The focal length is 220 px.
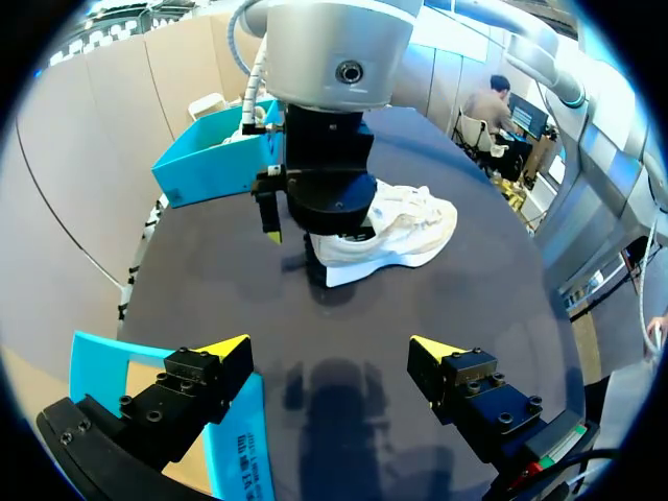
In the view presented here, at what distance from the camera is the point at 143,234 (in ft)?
4.862

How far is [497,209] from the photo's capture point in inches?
17.76

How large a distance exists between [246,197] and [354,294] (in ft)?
1.122

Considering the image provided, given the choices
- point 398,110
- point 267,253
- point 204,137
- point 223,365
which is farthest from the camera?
point 398,110

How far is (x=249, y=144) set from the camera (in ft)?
1.302

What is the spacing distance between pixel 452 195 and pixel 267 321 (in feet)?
1.621

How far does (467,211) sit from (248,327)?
511mm

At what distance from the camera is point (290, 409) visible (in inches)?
9.38

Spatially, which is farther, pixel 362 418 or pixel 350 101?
pixel 362 418

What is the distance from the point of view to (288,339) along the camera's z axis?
298mm

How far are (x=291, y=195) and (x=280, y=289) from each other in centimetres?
22.2

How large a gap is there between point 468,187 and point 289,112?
0.552 m

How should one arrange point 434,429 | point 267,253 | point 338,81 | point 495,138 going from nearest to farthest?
point 338,81 < point 434,429 < point 267,253 < point 495,138

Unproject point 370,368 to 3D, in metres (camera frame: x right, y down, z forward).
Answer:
(0.052, 0.154, 0.270)

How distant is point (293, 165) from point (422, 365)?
160mm

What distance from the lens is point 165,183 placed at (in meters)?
0.415

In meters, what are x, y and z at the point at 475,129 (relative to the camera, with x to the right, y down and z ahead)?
(1.311, -1.150, 1.454)

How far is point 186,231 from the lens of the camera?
0.434m

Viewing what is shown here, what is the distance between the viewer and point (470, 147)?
1.682 metres

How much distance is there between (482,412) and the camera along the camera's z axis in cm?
3.9

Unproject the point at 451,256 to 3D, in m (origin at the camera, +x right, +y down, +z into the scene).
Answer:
(0.225, 0.000, 0.372)

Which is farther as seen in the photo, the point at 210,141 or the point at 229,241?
the point at 210,141

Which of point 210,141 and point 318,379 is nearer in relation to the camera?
point 318,379
